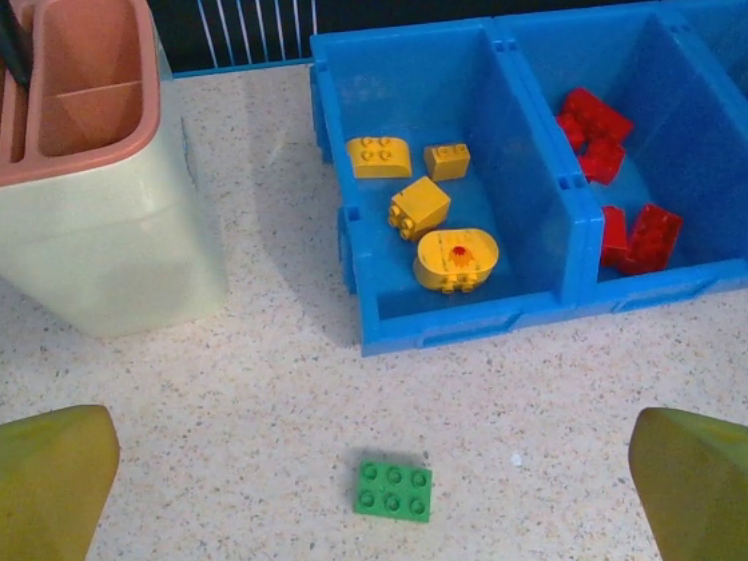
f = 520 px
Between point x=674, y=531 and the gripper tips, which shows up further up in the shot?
the gripper tips
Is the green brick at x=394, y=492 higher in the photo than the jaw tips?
no
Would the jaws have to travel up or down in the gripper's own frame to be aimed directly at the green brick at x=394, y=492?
down
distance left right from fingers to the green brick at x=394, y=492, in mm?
16 millimetres right
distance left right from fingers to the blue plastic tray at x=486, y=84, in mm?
93 millimetres right
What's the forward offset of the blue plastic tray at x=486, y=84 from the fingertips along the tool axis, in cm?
37.2 centimetres
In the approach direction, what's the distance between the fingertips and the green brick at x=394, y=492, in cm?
15.8 centimetres
